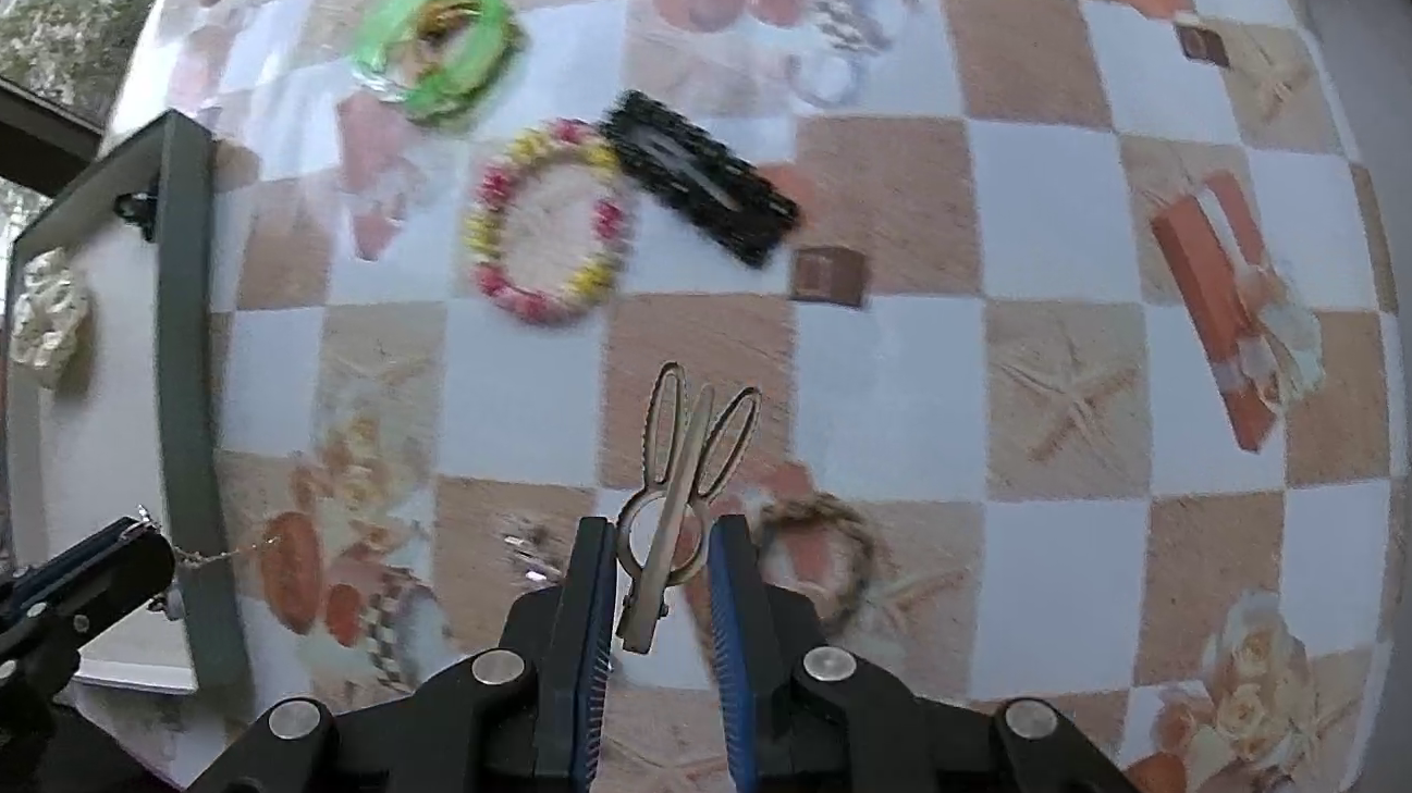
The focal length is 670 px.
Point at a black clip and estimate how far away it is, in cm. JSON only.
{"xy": [702, 178], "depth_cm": 22.6}
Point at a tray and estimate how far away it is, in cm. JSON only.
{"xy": [185, 392], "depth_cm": 25.8}
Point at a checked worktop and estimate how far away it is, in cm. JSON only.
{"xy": [1056, 196], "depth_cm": 20.1}
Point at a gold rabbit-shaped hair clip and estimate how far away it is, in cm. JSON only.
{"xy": [680, 490], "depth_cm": 12.9}
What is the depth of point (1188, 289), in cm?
18.4
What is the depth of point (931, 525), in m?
0.198
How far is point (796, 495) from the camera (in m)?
0.209
